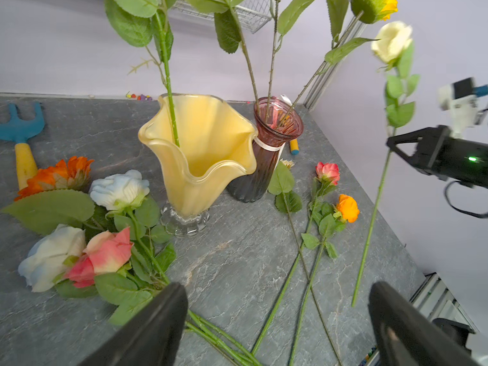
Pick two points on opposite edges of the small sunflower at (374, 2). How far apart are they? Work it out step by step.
Real span ≈ 7.2 cm
Edge pixels: (351, 2), (397, 2)
Apparent span = 397 − 351 = 46 px
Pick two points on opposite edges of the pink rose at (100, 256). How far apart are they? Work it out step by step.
Real span ≈ 5.2 cm
Edge pixels: (88, 242), (114, 272)
Apparent span = √((114 − 88)² + (272 − 242)²) = 40 px
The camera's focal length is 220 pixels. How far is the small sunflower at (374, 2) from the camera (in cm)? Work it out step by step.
Distance from the camera = focal length × real span ÷ apparent span = 220 × 7.2 ÷ 46 = 34.4 cm
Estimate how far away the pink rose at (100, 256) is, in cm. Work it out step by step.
Distance from the camera = focal length × real span ÷ apparent span = 220 × 5.2 ÷ 40 = 28.6 cm
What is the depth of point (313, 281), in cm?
46.9
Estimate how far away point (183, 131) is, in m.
0.323
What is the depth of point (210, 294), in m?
0.376
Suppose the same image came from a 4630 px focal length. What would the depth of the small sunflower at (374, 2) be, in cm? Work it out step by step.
Distance from the camera = focal length × real span ÷ apparent span = 4630 × 7.2 ÷ 46 = 724.7 cm
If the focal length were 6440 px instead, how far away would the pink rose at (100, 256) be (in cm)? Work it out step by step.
Distance from the camera = focal length × real span ÷ apparent span = 6440 × 5.2 ÷ 40 = 837.2 cm
